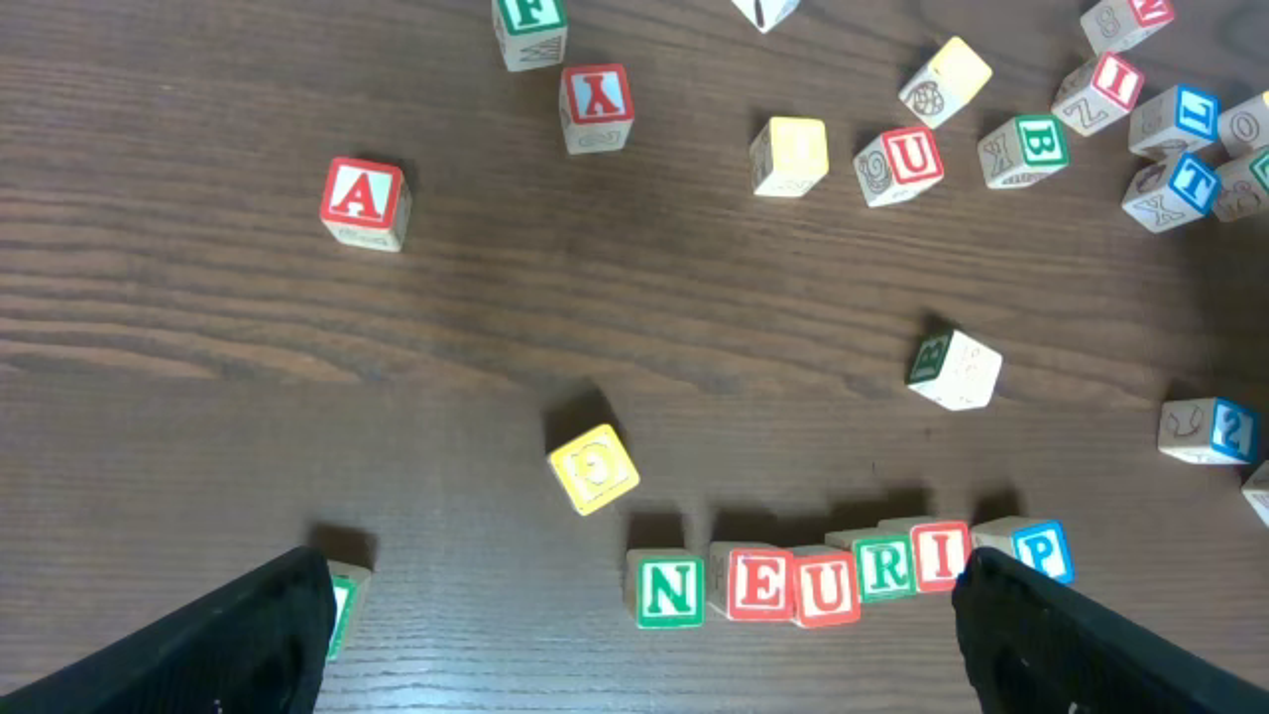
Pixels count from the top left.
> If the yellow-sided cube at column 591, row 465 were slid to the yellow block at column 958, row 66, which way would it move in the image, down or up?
Up
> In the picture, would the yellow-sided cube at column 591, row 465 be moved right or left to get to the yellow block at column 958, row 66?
Right
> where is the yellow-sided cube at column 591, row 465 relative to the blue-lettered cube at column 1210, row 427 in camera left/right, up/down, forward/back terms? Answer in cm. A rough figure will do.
Left by 33 centimeters / down by 1 centimeter / back by 7 centimeters
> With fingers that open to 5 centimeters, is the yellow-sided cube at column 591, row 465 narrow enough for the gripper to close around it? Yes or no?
Yes
